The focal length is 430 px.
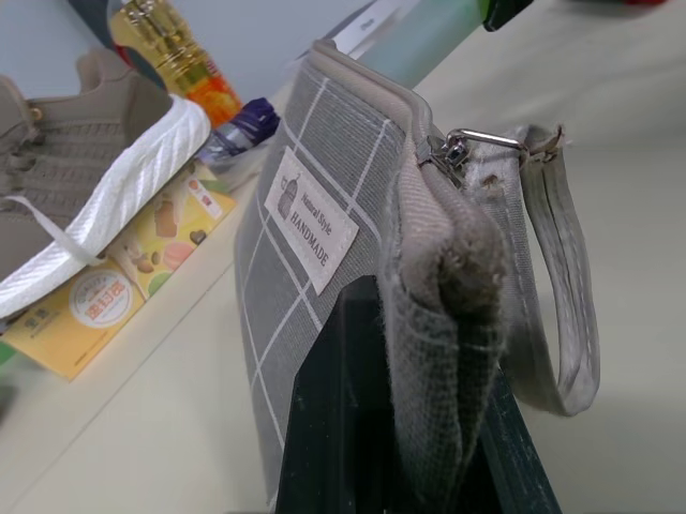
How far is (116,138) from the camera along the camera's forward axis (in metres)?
0.33

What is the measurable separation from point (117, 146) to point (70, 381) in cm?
18.5

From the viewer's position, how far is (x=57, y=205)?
299 millimetres

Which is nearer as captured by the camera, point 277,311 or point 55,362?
point 277,311

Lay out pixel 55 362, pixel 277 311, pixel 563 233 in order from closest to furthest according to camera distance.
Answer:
pixel 563 233
pixel 277 311
pixel 55 362

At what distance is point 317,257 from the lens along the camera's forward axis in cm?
12.9

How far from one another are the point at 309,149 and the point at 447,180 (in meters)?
0.08

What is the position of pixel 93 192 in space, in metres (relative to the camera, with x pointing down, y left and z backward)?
(-0.050, 0.184, -0.313)

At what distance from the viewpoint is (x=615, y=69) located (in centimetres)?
22.8

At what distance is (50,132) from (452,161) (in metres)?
0.34

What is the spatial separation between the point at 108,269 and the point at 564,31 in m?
0.39

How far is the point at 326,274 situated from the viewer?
0.12 m

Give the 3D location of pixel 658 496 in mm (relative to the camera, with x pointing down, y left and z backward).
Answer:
(50, -67, -89)

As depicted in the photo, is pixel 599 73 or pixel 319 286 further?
pixel 599 73

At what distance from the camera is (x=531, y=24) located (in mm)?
349

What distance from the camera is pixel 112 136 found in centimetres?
32.7

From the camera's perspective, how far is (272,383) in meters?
0.15

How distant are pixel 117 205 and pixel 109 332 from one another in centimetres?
10.3

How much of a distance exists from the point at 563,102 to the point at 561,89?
19 mm

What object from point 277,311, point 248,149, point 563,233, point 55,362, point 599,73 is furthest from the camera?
point 248,149

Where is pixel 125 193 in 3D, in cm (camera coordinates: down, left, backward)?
(-5.1, 16.8, -32.9)

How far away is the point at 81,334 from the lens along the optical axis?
32.5cm

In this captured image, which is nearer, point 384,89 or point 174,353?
point 384,89
